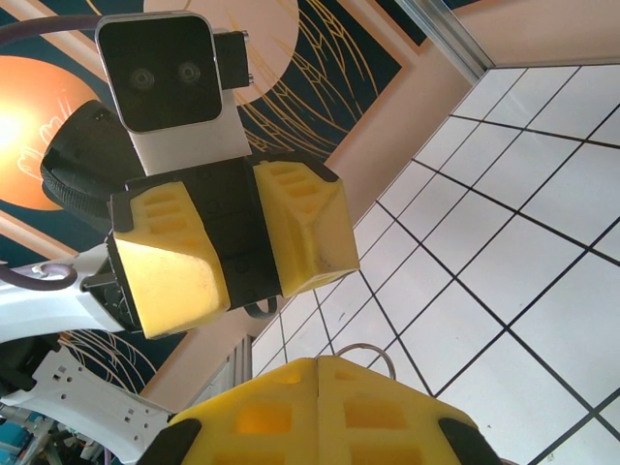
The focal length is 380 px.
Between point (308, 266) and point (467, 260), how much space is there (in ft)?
1.250

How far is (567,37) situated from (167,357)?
36.23 inches

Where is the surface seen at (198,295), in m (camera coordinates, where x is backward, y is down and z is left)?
(-0.105, 0.016, 0.031)

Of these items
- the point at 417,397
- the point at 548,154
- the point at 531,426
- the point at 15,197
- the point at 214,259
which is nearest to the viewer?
the point at 417,397

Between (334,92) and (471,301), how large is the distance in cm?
46.2

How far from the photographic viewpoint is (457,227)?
497 mm

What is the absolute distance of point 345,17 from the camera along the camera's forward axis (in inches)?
25.88

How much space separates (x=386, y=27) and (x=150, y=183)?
0.649 m

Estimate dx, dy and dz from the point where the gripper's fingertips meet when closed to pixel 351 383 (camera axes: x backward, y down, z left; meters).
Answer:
(0.017, -0.005, -0.006)

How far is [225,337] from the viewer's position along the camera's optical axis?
0.864 m

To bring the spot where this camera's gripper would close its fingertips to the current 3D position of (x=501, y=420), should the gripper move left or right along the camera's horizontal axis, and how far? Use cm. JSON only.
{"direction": "right", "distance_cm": 15.7}

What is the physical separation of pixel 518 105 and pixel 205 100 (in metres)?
0.521

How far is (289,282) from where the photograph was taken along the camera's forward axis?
0.493 feet

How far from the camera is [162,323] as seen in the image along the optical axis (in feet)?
0.368

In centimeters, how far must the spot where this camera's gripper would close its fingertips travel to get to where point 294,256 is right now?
4.7

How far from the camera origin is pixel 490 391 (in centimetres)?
33.5

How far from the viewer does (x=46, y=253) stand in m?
0.731

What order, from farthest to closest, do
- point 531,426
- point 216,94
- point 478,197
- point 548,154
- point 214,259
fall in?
point 478,197 > point 548,154 > point 531,426 > point 216,94 > point 214,259

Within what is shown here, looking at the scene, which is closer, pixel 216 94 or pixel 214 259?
pixel 214 259

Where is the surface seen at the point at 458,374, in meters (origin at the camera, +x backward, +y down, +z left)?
(-0.372, 0.135, -0.146)

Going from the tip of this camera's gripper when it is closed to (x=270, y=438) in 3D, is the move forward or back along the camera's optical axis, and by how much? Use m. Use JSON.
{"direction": "back", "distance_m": 0.034}

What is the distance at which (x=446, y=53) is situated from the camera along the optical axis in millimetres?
698

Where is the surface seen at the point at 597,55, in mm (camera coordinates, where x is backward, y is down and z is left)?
(-467, -222, -354)

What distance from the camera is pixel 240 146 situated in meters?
0.182

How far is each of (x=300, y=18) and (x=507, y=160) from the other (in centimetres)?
41.5
